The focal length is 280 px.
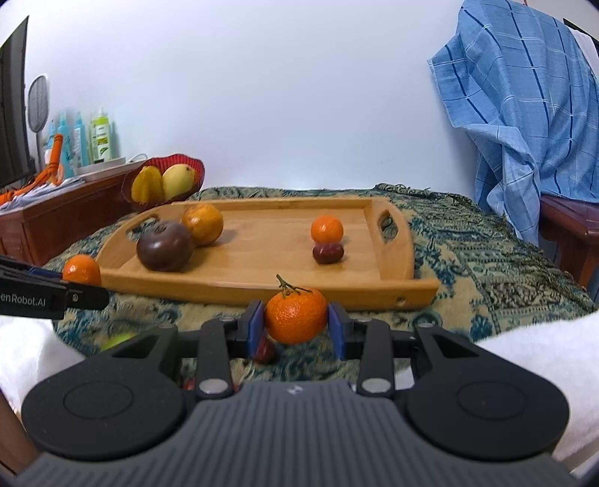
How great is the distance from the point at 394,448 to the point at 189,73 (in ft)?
3.042

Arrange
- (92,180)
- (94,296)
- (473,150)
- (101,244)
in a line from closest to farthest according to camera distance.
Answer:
(94,296), (101,244), (92,180), (473,150)

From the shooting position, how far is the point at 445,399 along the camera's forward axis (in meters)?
0.047

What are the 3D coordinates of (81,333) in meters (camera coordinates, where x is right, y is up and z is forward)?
(-0.208, -0.091, 0.198)

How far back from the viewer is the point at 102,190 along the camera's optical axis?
21.80 inches

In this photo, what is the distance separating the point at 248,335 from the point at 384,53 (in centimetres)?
79.2

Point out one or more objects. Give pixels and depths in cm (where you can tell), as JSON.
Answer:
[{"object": "green apple", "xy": [118, 340]}, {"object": "small stemmed tangerine", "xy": [296, 317], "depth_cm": 12.9}]

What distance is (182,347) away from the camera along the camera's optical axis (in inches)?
3.31

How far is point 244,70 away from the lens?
2.242 ft

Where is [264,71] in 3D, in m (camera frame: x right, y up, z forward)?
(-0.091, 0.471, 0.680)

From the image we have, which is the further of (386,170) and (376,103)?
(386,170)

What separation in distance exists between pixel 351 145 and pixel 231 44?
0.468 metres

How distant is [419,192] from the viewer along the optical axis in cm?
58.2

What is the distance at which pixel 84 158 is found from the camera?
64.1 cm

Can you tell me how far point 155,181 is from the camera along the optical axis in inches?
21.15

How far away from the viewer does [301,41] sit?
2.077 feet

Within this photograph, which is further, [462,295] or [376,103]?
[376,103]

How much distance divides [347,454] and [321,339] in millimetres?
163
